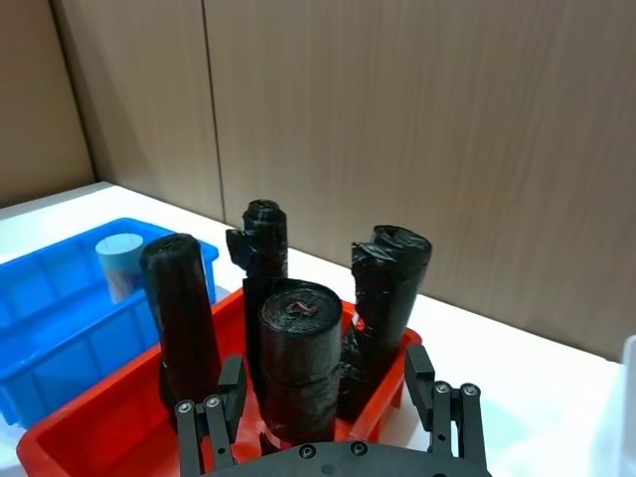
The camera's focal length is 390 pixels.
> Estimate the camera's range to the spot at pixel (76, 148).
82.8 centimeters
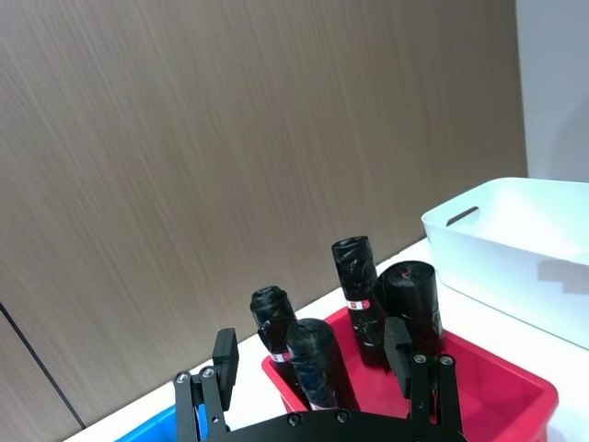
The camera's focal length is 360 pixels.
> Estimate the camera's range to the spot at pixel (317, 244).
63.2 centimeters
